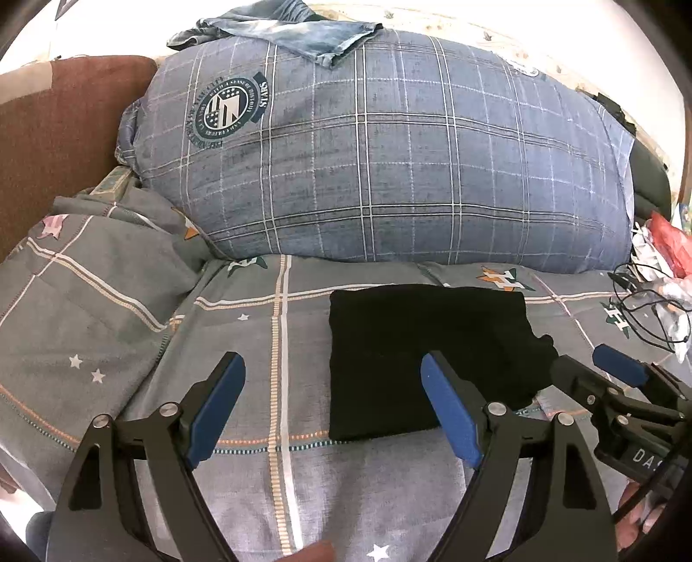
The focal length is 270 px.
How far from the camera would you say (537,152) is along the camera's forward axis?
1.180 feet

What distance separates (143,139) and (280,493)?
0.604m

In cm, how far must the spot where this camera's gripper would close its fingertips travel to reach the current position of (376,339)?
10.5

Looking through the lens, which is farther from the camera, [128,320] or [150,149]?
[150,149]

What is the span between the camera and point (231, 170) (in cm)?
39.4

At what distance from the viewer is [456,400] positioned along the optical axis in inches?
3.01

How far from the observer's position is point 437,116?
14.23 inches

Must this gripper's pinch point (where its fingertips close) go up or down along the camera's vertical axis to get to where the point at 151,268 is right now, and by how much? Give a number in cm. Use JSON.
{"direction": "up", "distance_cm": 5.4}

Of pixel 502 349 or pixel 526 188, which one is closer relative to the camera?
pixel 502 349

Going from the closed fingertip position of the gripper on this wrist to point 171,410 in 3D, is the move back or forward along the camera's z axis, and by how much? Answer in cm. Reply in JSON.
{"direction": "back", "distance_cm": 6.3}

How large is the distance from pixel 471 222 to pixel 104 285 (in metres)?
0.570

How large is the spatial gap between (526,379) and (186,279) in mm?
445

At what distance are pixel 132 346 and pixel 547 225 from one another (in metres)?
0.704

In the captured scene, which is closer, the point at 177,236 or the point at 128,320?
the point at 128,320

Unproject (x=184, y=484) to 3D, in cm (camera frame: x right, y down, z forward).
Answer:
(-3.5, 4.8, 4.2)

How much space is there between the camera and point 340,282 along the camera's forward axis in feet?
1.256

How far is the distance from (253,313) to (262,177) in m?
0.221

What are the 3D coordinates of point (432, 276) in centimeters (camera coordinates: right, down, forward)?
(15.1, -0.8, 38.9)

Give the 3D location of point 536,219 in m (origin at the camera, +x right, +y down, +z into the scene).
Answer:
(0.393, -0.122, 0.397)

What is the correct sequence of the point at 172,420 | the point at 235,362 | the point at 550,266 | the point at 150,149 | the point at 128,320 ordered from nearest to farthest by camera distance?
the point at 172,420 → the point at 235,362 → the point at 128,320 → the point at 150,149 → the point at 550,266

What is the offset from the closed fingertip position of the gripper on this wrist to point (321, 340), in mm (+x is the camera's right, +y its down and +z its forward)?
(-13, 29, 154)

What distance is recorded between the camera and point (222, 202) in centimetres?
40.9

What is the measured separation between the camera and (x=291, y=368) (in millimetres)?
255

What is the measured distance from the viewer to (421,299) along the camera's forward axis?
25.2cm

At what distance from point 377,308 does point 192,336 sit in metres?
0.223

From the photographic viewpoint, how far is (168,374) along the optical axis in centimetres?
23.9

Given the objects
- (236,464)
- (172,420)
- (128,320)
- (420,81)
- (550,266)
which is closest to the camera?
(172,420)
